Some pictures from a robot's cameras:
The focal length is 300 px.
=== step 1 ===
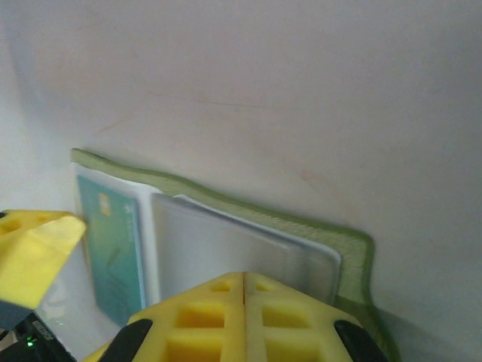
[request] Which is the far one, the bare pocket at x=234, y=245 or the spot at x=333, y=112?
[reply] That's the bare pocket at x=234, y=245.
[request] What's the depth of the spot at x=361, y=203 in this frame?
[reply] It's about 0.078 m away.
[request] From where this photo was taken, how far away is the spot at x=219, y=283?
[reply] Roughly 0.082 m.
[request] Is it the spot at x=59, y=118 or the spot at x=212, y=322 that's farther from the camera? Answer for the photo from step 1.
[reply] The spot at x=59, y=118 is the farther one.
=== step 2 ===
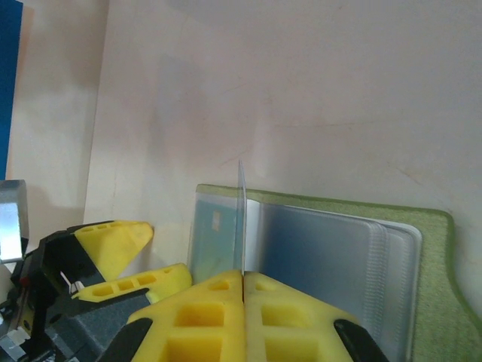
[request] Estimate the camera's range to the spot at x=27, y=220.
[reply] Maybe 0.182 m.
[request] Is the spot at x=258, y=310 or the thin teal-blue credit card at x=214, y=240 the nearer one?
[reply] The spot at x=258, y=310 sits closer.
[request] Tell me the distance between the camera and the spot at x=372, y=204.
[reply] 0.109 m.
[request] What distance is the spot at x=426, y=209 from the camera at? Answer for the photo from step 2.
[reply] 0.094 m, roughly.
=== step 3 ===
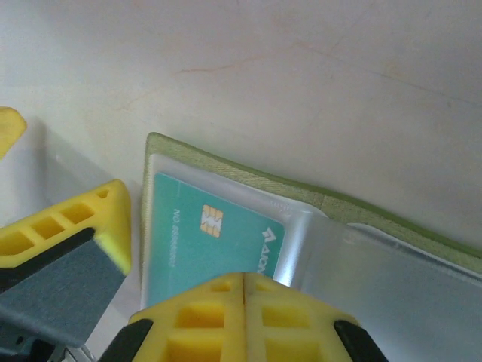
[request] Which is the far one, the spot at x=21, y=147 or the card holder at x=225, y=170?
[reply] The spot at x=21, y=147, I'd say.
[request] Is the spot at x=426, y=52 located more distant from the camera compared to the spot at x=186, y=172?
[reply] no
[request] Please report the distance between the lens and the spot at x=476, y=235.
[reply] I'd estimate 0.076 m.
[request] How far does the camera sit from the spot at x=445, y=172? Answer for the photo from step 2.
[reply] It's about 0.091 m away.
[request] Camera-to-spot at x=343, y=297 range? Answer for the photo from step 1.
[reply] The spot at x=343, y=297 sits about 0.088 m away.
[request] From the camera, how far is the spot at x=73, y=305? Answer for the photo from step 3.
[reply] It's about 0.111 m away.
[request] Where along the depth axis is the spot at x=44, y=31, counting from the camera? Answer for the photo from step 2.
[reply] 0.533 m, roughly.
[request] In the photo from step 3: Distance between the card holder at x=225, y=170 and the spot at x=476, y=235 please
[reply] I'd say 0.073 m.
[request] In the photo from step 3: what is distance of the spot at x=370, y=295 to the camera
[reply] Its depth is about 0.092 m.
